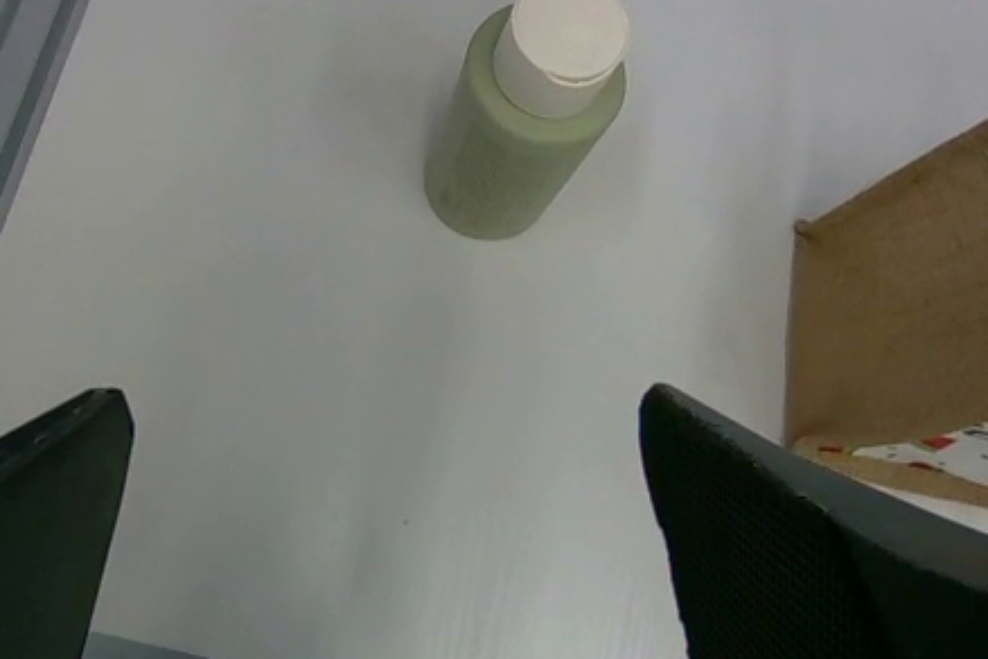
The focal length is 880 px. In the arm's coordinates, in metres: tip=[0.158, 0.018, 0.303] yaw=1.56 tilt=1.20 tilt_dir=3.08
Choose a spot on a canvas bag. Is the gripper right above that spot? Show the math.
Canvas bag: at (934, 310)
Spot straight below the gripper: (313, 527)
Gap right in the image ≈ 0.266 m
Gap up in the image ≈ 0.087 m
Image right, in the arm's axes = (cos(yaw), sin(yaw)) = (cos(1.56), sin(1.56)) = (0.011, 1.000)
Image up, in the arm's axes = (-sin(yaw), cos(yaw)) = (-1.000, 0.011)
Move = gap right * image right + gap up * image up = 0.266 * (0.011, 1.000) + 0.087 * (-1.000, 0.011) = (-0.084, 0.267) m
Goal = tip + move = (0.158, 0.018) + (-0.084, 0.267) = (0.074, 0.285) m
Length of the move = sqrt((-0.084)^2 + 0.267^2) = 0.280 m
Lined up (within 0.02 m)? 0.280 >= 0.02, so no
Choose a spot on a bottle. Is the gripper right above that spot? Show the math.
Bottle: at (537, 95)
Spot straight below the gripper: (313, 527)
Gap right in the image ≈ 0.079 m
Gap up in the image ≈ 0.156 m
Image right, in the arm's axes = (cos(yaw), sin(yaw)) = (cos(1.56), sin(1.56)) = (0.011, 1.000)
Image up, in the arm's axes = (-sin(yaw), cos(yaw)) = (-1.000, 0.011)
Move = gap right * image right + gap up * image up = 0.079 * (0.011, 1.000) + 0.156 * (-1.000, 0.011) = (-0.155, 0.081) m
Goal = tip + move = (0.158, 0.018) + (-0.155, 0.081) = (0.003, 0.099) m
Length of the move = sqrt((-0.155)^2 + 0.081^2) = 0.175 m
Lined up (within 0.02 m)? 0.175 >= 0.02, so no
